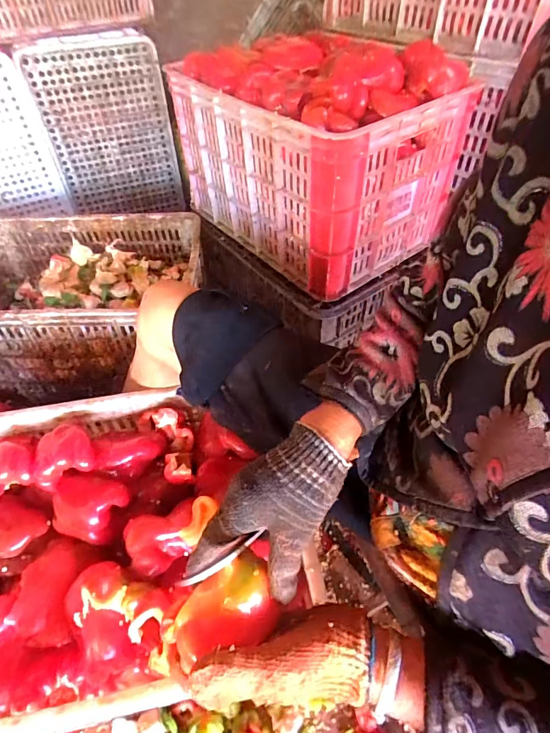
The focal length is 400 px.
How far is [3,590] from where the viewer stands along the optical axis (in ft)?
1.62

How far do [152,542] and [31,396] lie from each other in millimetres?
615

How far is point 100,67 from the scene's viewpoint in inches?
38.94

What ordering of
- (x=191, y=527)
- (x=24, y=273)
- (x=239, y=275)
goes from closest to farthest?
1. (x=191, y=527)
2. (x=239, y=275)
3. (x=24, y=273)

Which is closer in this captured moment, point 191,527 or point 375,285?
point 191,527

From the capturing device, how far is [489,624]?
0.915ft

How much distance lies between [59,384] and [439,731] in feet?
2.82

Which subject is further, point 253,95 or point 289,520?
point 253,95

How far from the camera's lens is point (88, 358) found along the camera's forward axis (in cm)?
80.4

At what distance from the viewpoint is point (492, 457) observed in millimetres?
238

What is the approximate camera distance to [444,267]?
0.33m

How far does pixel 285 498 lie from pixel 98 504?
0.29 meters

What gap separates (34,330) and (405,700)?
30.54 inches

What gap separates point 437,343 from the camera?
12.15 inches

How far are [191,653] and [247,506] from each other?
0.10m

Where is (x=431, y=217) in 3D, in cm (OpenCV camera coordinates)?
(30.8, -29.5, 78.4)

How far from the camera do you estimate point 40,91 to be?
38.06 inches

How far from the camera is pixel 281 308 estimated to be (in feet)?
2.61

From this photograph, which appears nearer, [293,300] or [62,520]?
[62,520]

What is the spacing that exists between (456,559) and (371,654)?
88 millimetres

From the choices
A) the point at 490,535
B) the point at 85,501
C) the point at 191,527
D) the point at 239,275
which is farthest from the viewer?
the point at 239,275

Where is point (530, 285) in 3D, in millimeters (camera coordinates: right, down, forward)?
(142, -45, 221)

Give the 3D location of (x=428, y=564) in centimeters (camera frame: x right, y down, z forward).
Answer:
(11.9, 15.3, 31.3)
